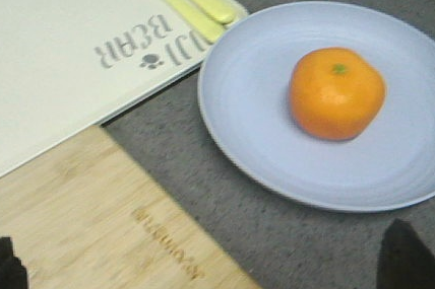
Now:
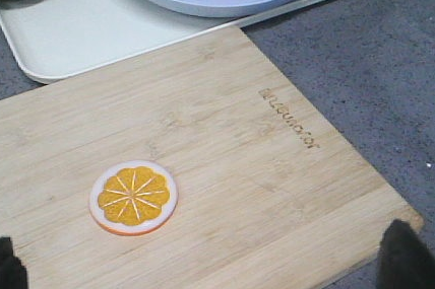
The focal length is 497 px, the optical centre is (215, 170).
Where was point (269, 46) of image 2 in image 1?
[139, 139]
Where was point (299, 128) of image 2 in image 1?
[180, 254]
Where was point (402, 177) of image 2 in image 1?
out of view
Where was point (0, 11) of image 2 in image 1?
out of view
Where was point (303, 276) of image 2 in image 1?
out of view
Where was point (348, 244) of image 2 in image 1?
out of view
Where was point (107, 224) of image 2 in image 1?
out of view
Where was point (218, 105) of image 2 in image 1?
[87, 240]
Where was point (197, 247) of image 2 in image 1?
out of view
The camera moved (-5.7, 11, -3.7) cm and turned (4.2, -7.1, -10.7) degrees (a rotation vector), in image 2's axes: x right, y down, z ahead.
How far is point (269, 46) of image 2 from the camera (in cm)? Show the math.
In image 1: (139, 139)
Lens distortion: small
Corrected for the turn = (139, 139) rotated by (-4.2, 7.1, 10.7) degrees = (205, 168)
Disparity in y = 168 - 46 = 122 px
Pixels from centre = 168 - 170 = -2 px
Depth = (focal length * move down - pixels from centre * move ahead) / disparity = (497 * 11 - (-2) * (-3.7)) / 122 = (5467 - 7.4) / 122 = 5459.6 / 122 = 44.8 cm
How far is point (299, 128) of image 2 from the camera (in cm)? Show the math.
In image 1: (180, 254)
Lens distortion: small
Corrected for the turn = (180, 254) rotated by (-4.2, 7.1, 10.7) degrees = (223, 289)
Disparity in y = 289 - 128 = 161 px
Pixels from centre = 289 - 170 = 119 px
Depth = (focal length * move down - pixels from centre * move ahead) / disparity = (497 * 11 - 119 * (-3.7)) / 161 = (5467 - (-440.3)) / 161 = 5907.3 / 161 = 36.7 cm
